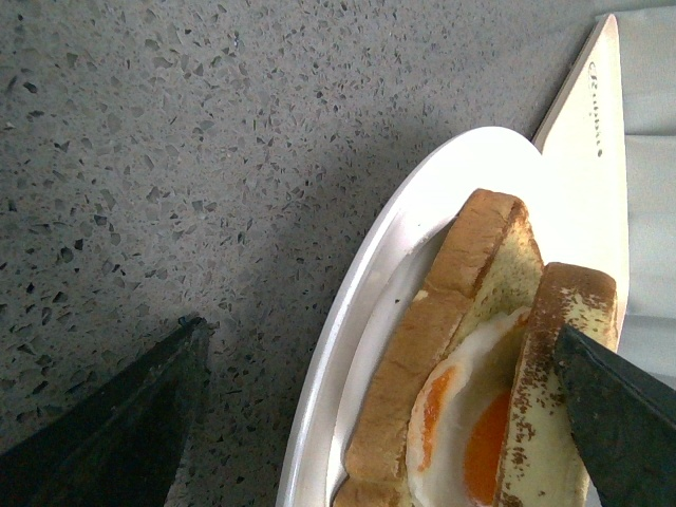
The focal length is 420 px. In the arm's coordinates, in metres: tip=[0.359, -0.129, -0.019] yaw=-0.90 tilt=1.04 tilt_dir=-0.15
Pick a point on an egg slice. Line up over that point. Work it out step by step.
Egg slice: at (431, 416)
Spot straight below the gripper: (287, 340)
Error right in the picture ≈ 0.030 m
Error up in the picture ≈ -0.021 m
Picture right, in the arm's axes = (cos(yaw), sin(yaw)) = (cos(-0.90), sin(-0.90)) = (0.622, -0.783)
Picture up, in the arm's axes = (-sin(yaw), cos(yaw)) = (0.783, 0.622)
Move = error right × picture right + error up × picture up = 0.030 × (0.622, -0.783) + (-0.021) × (0.783, 0.622) = (0.002, -0.037) m
New position = tip + move = (0.359, -0.129) + (0.002, -0.037) = (0.361, -0.166) m
Distance to move = √(0.002² + (-0.037)²) = 0.037 m
Lined up already (within 0.02 m)? 0.037 ≥ 0.02, so no
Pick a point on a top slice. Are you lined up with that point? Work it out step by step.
Top slice: at (555, 360)
Spot straight below the gripper: (287, 340)
Error right in the picture ≈ 0.028 m
Error up in the picture ≈ -0.002 m
Picture right, in the arm's axes = (cos(yaw), sin(yaw)) = (cos(-0.90), sin(-0.90)) = (0.622, -0.783)
Picture up, in the arm's axes = (-sin(yaw), cos(yaw)) = (0.783, 0.622)
Move = error right × picture right + error up × picture up = 0.028 × (0.622, -0.783) + (-0.002) × (0.783, 0.622) = (0.016, -0.023) m
New position = tip + move = (0.359, -0.129) + (0.016, -0.023) = (0.375, -0.152) m
Distance to move = √(0.016² + (-0.023)²) = 0.028 m
Lined up (within 0.02 m)? 0.028 ≥ 0.02, so no
